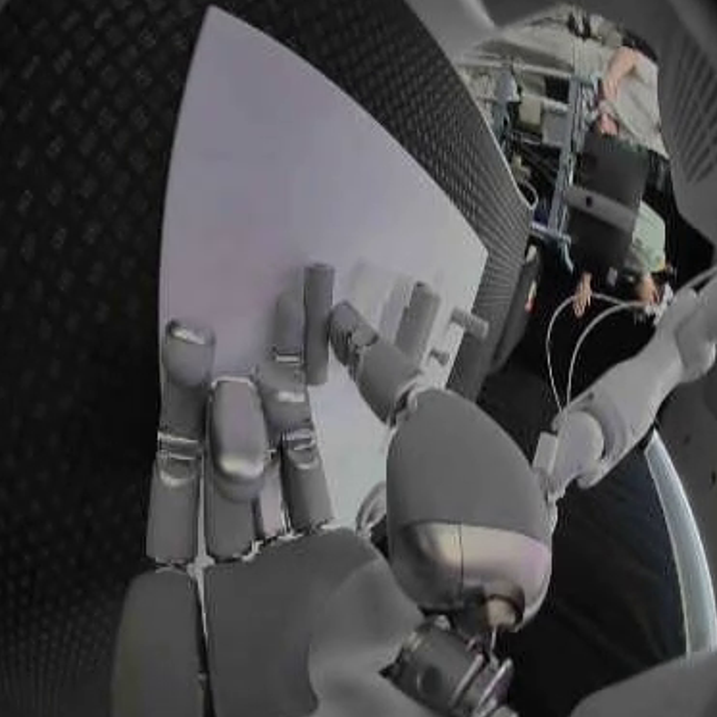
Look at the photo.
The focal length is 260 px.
**How far does the camera sit from pixel x=408, y=120 (cm)? No need to be exact. Tell me briefly.**
14 centimetres from the camera.

**Kindly provide the distance between pixel x=362, y=479 and pixel x=285, y=177. I need it in cm. No need to be exact. Tell me briefly.**
25 centimetres

**Relative to the camera, is pixel x=418, y=204 nearer than pixel x=320, y=129? (Y/N)**
N

**Is pixel x=362, y=479 located more distant from the camera compared to pixel x=285, y=177? (Y/N)**
Y

